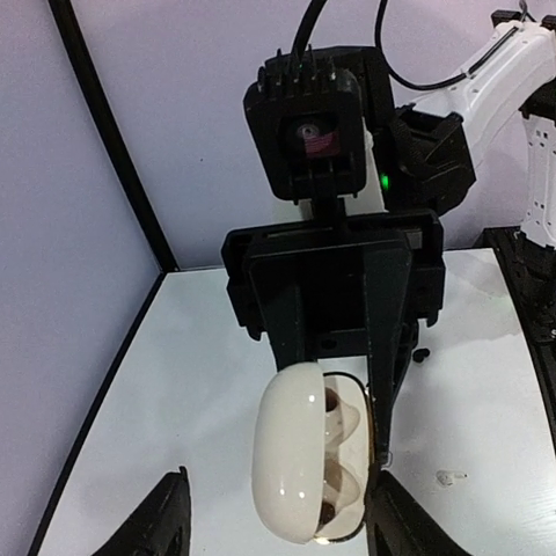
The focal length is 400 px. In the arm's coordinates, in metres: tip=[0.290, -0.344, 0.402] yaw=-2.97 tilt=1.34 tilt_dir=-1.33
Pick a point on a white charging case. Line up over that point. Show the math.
White charging case: at (312, 434)
Spot straight below the gripper: (279, 499)
Gap right in the picture ≈ 0.011 m
Gap up in the picture ≈ 0.016 m
Picture right, in the arm's axes = (cos(yaw), sin(yaw)) = (cos(-2.97), sin(-2.97)) = (-0.985, -0.171)
Picture up, in the arm's axes = (-sin(yaw), cos(yaw)) = (0.171, -0.985)
Move = gap right × picture right + gap up × picture up = 0.011 × (-0.985, -0.171) + 0.016 × (0.171, -0.985) = (-0.008, -0.018) m
Goal = tip + move = (0.290, -0.344) + (-0.008, -0.018) = (0.282, -0.362) m
Length of the move = √((-0.008)² + (-0.018)²) = 0.01970 m
Already lined up (within 0.02 m)? 0.01970 < 0.02, so yes
